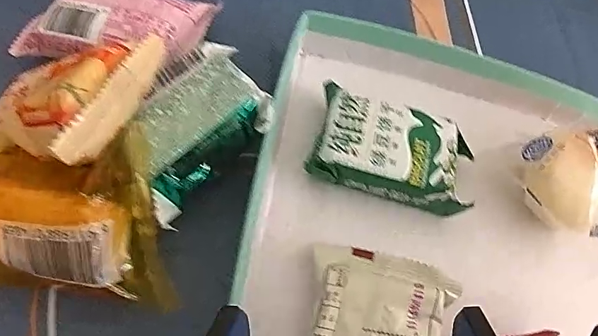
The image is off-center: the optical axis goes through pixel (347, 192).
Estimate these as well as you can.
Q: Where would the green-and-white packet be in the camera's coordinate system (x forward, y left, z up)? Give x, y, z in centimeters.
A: 18.7, -1.7, 2.1
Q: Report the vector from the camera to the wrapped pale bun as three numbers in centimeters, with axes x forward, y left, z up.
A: 18.9, -11.4, 1.6
